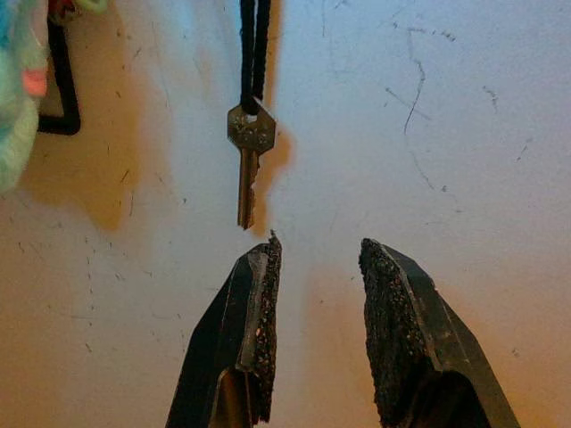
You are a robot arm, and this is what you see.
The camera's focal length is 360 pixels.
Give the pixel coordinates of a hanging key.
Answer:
(248,156)
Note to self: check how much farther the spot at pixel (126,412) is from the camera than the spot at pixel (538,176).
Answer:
9.5 cm.
